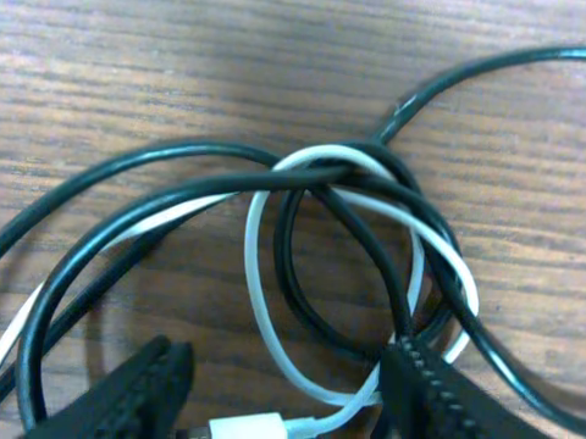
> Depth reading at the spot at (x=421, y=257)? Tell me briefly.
Somewhere near 0.114m.
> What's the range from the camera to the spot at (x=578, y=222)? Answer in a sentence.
I'd say 0.127m.
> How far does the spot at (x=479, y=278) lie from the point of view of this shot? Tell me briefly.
Looks like 0.119m.
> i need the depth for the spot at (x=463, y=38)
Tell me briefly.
Depth: 0.138m.
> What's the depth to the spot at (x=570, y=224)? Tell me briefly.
Close to 0.126m.
